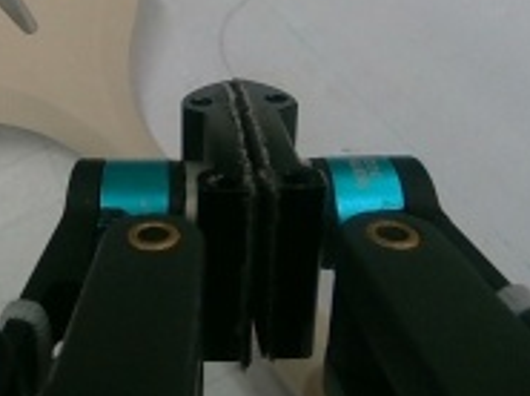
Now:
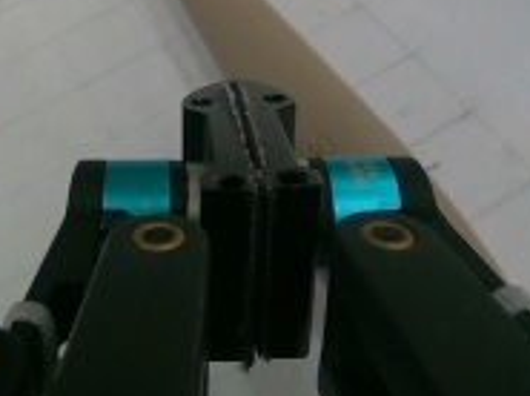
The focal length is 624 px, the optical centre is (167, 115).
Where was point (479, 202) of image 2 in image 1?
out of view
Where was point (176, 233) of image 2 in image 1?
on the gripper
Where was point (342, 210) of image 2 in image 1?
on the gripper
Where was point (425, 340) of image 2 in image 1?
on the gripper
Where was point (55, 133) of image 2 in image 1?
out of view
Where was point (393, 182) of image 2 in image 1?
on the gripper
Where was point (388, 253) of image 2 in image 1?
on the gripper
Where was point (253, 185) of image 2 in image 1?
on the gripper
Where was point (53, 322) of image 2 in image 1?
on the gripper
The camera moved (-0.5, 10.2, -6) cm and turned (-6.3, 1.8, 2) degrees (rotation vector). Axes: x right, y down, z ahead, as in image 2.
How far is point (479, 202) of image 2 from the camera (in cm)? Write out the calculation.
Same point in image 1: out of view, so can't triangulate
Depth ≈ 12.4 cm
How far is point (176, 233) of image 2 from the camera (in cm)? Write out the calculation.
Same point in image 1: it moves with the camera, so can't triangulate
Depth ≈ 6.7 cm
